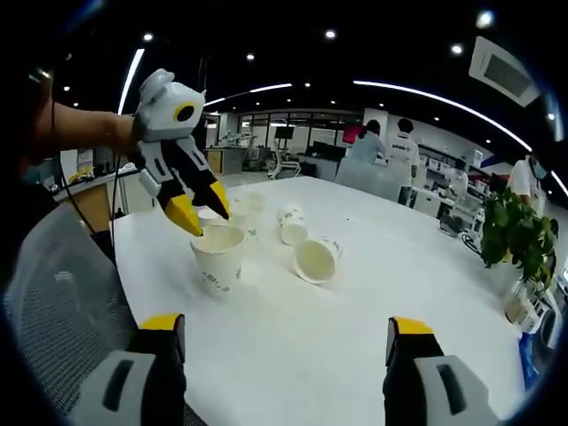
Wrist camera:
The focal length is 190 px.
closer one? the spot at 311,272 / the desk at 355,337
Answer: That's the desk at 355,337.
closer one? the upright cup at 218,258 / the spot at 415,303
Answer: That's the upright cup at 218,258.
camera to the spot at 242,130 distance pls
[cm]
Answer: 520.9 cm.
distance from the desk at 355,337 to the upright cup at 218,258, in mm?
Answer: Best guess: 204 mm.
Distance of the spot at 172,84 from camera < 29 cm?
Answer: yes
